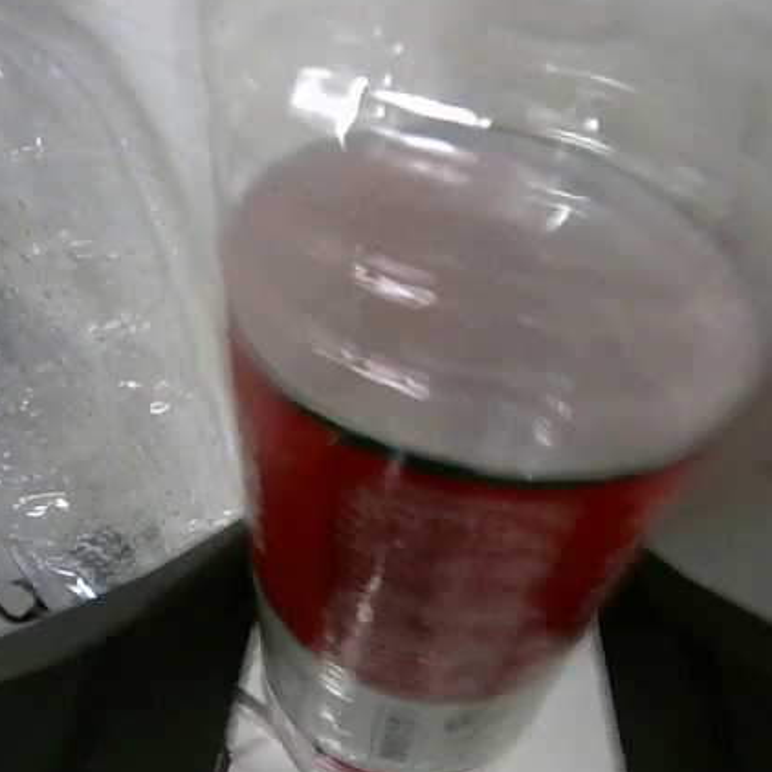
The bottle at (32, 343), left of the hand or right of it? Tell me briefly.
Left, as far as I can tell.
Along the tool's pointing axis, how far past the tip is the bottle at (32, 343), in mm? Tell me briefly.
Roughly 83 mm ahead of the tips.
